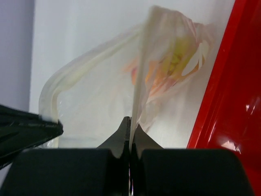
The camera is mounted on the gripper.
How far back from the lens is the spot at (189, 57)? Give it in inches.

Roughly 12 in.

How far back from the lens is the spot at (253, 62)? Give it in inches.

Roughly 10 in.

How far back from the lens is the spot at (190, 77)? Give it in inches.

Roughly 12 in.

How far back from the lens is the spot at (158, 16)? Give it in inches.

Roughly 13 in.

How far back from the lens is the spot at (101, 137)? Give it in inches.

Roughly 17 in.

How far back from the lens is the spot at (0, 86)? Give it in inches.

Roughly 25 in.

